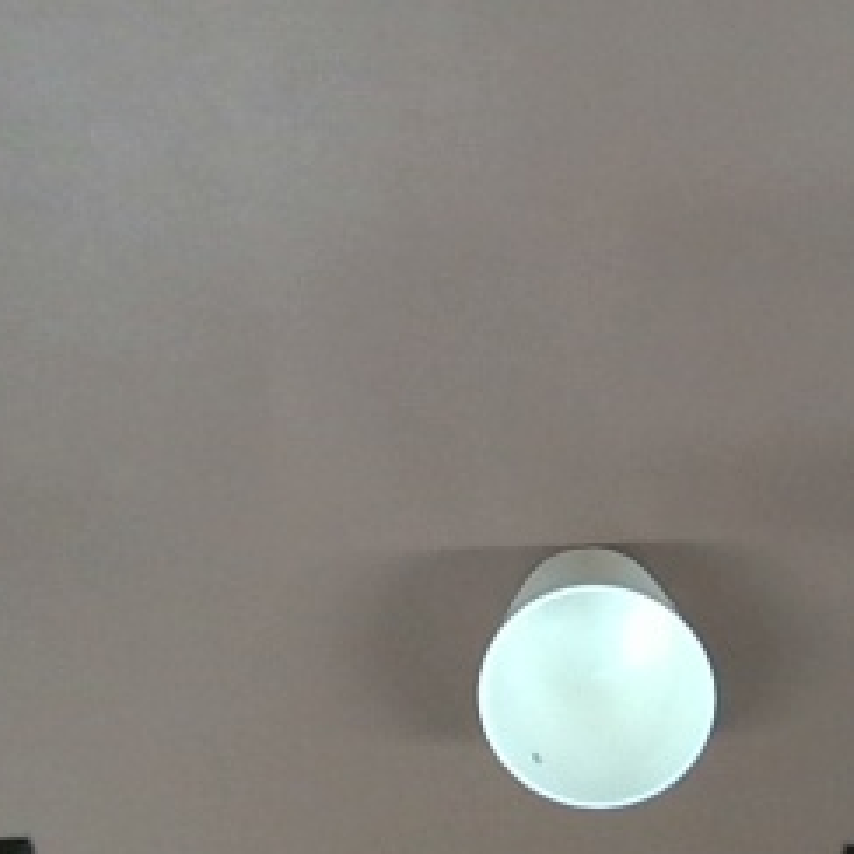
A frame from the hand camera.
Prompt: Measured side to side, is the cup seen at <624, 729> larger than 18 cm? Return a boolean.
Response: False

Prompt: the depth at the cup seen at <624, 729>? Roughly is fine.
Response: 45 cm

